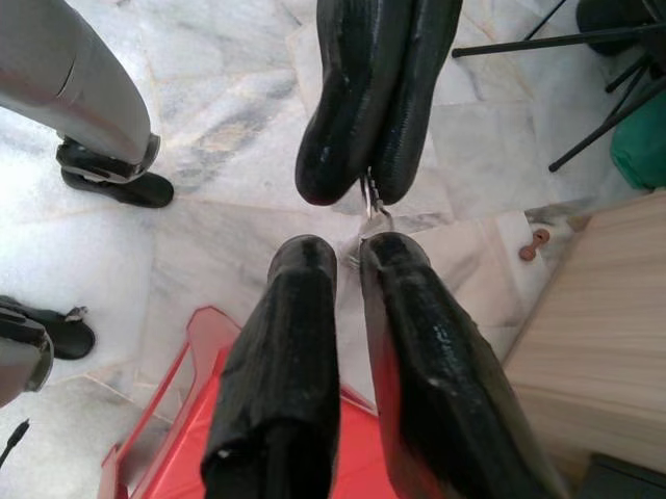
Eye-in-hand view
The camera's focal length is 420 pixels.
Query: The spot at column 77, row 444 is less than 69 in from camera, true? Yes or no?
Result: yes
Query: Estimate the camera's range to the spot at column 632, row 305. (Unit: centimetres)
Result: 80.6 cm
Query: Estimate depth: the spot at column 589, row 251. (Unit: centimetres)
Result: 97.6 cm
